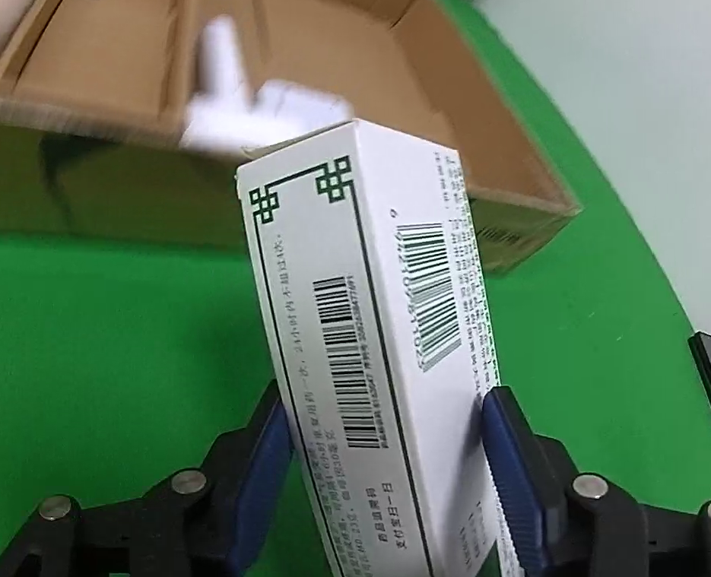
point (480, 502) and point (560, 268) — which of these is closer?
point (480, 502)

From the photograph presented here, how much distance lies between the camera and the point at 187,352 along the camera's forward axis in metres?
0.188

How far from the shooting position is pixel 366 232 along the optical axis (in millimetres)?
99

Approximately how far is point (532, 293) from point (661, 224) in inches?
17.23

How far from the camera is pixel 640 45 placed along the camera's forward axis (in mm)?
622

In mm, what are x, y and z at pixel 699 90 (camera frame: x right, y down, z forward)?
(540, -310, 539)

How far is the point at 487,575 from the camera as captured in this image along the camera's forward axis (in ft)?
0.369

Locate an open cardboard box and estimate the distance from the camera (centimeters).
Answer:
(461,63), 38.6 centimeters

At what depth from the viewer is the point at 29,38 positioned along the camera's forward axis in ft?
0.498

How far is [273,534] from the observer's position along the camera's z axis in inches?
6.53

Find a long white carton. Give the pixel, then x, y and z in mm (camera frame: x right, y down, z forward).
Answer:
(385, 337), at (6, 10, 98)

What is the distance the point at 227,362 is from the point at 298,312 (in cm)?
10.0

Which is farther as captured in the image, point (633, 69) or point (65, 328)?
point (633, 69)

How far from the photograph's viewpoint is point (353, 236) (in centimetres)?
10.0

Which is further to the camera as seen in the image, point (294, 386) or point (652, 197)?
point (652, 197)

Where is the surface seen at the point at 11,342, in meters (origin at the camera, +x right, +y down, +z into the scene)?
(-0.136, 0.023, 0.146)

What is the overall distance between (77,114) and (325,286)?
11.0 centimetres

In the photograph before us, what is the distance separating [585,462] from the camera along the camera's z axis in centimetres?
27.8

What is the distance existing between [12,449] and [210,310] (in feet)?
0.356
